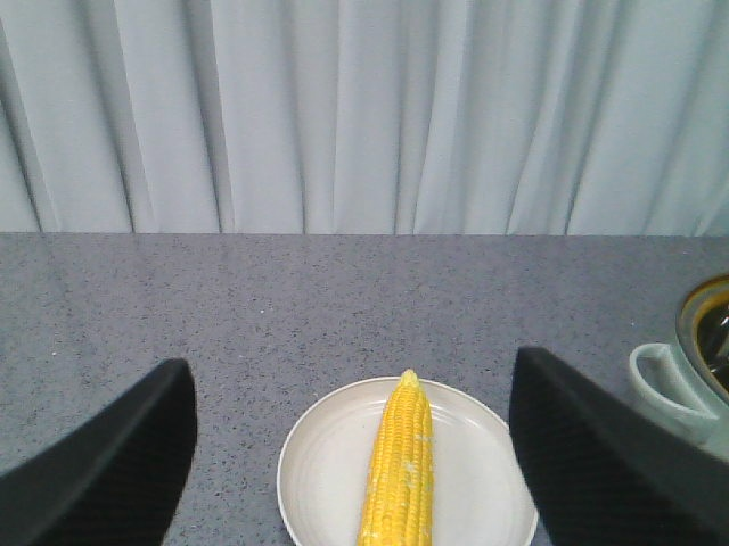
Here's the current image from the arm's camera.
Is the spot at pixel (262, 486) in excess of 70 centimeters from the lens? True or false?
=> false
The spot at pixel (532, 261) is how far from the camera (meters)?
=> It's roughly 0.721 meters from the lens.
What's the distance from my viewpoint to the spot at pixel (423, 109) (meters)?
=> 0.716 meters, roughly.
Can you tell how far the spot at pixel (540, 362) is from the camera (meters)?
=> I'd estimate 0.104 meters.
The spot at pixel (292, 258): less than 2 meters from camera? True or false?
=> true
